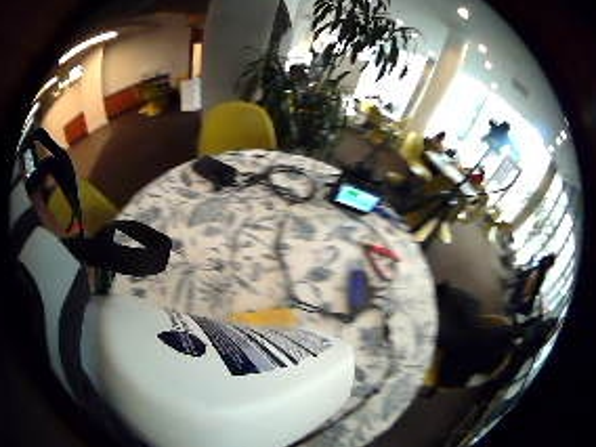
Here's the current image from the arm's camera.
At what distance from the camera does the surface at (x=359, y=294) appear? A rough figure will do. Close to 12 inches.
At what distance from the camera does the surface at (x=208, y=301) appear? A rough figure will do. Close to 10 inches.
At what distance from the camera does the surface at (x=273, y=315) appear? A rough figure will do. Close to 10 inches.
At what distance from the camera does the surface at (x=366, y=183) appear? A rough figure will do. Close to 15 inches.
